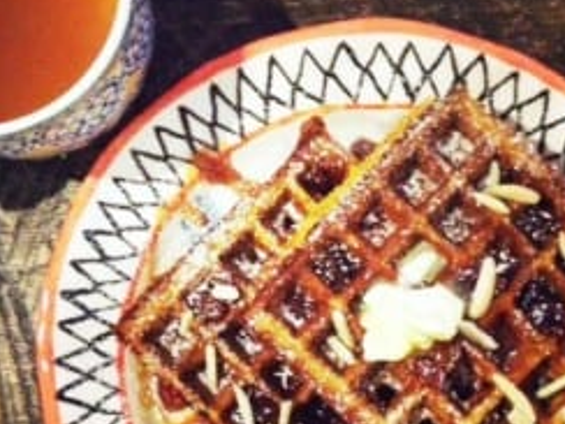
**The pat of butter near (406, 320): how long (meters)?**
0.040 meters

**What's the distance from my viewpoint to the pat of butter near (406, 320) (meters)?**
0.680 meters

